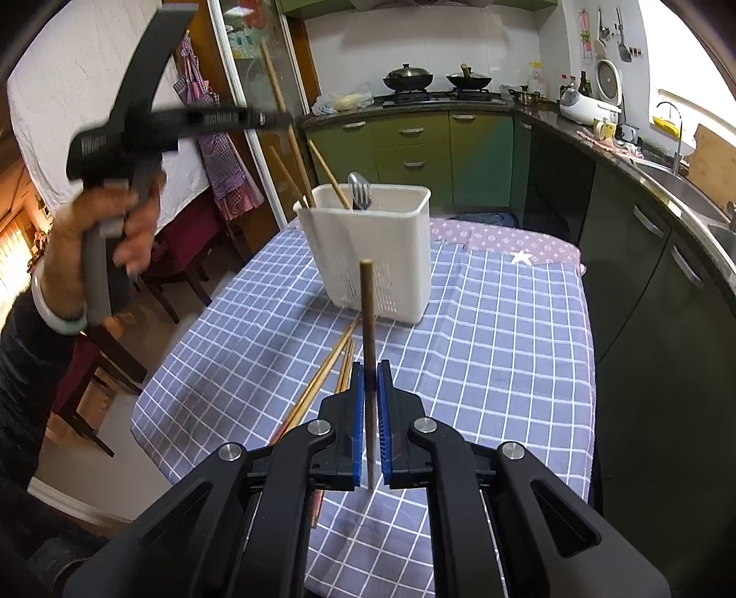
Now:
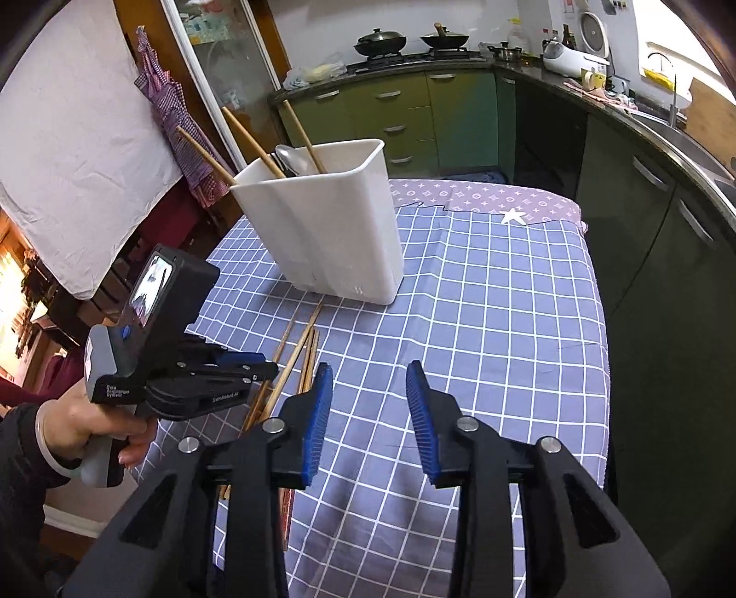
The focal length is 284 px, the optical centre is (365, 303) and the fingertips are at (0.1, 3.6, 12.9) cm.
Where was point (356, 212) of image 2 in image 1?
[404, 245]
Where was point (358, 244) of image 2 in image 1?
[401, 271]
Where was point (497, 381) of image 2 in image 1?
[503, 388]
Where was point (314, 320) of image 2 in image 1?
[351, 331]
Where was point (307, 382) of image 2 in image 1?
[345, 382]
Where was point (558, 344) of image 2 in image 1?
[552, 362]
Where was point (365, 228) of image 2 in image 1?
[410, 259]
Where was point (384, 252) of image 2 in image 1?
[420, 280]
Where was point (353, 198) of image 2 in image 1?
[404, 234]
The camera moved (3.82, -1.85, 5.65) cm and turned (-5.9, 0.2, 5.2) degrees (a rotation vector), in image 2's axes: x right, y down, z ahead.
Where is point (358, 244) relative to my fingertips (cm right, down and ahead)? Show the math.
In image 1: (401, 271)
Lens distortion: small
With the camera's turn undone = (401, 271) rotated by (5.9, -0.2, -5.2) degrees = (396, 238)
Parallax in x = 396 - 358 = 38 px
Pixels from centre = 396 - 365 = 31 px
Depth = (focal length * move right - pixels from centre * move ahead) / parallax = (284 * 3.82 - 31 * 5.65) / 38 = (1084.88 - 175.15) / 38 = 909.73 / 38 = 23.9 cm
Right of the camera = (x - centre x) * depth / focal length = (358 - 365) * 23.9 / 284 = -0.6 cm
Down from the camera = (y - centre y) * depth / focal length = (244 - 303) * 23.9 / 284 = -5.0 cm
From the fingertips = (right, down, depth) - fingertips = (-0.6, -5.0, 23.9) - (0.1, 3.6, 12.9) = (-0.7, -8.6, 11.0) cm
Is that point where the fingertips would close? no
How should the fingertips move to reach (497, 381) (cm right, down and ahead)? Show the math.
In image 1: (503, 388)
Lens distortion: large, but it has little effect on this depth
With the camera's turn undone = (503, 388) rotated by (5.9, -0.2, -5.2) degrees = (504, 345)
Parallax in y = 345 - 381 = -36 px
Pixels from centre = 345 - 303 = 42 px
Depth = (focal length * move down - pixels from centre * move ahead) / parallax = (284 * (-1.85) - 42 * 5.65) / (-36) = (-525.4 - 237.3) / (-36) = -762.7 / (-36) = 21.2 cm
Right of the camera ≈ 11.0 cm
Down from the camera ≈ 6.4 cm
From the fingertips = (right, down, depth) - fingertips = (11.0, 6.4, 21.2) - (0.1, 3.6, 12.9) = (10.9, 2.8, 8.3) cm
Is that point where the fingertips would close? no
